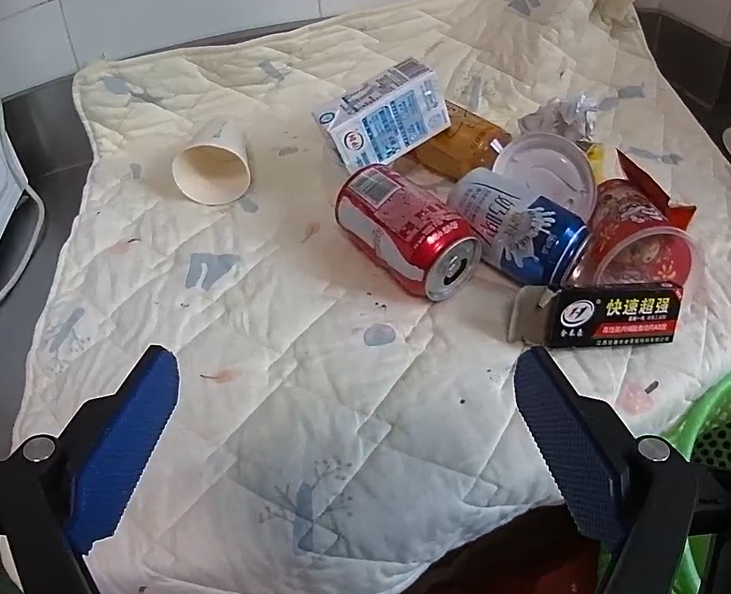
I wonder if point (660, 118) is further away from the camera than point (161, 464). Write 1 for yes and 0 for no.
1
Distance from camera to point (209, 161) minus distance to point (203, 478): what is it?
Around 6.3 in deeper.
Report the depth value at point (279, 169).
Maybe 18.4 in.
Depth of point (113, 115) from the viewer?
Around 19.0 in.
